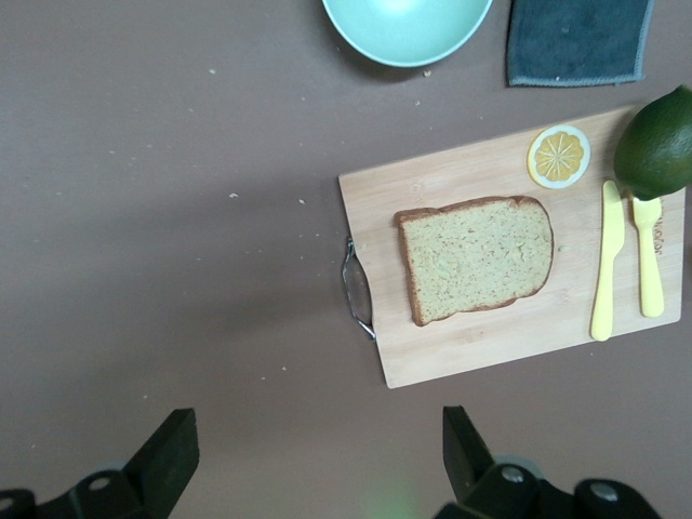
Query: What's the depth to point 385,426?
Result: Approximately 0.487 meters
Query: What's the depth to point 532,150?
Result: Approximately 0.386 meters
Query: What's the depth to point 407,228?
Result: Approximately 0.395 meters
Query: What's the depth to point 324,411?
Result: Approximately 0.475 meters
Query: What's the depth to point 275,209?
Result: Approximately 0.400 meters
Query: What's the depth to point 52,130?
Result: Approximately 0.367 meters
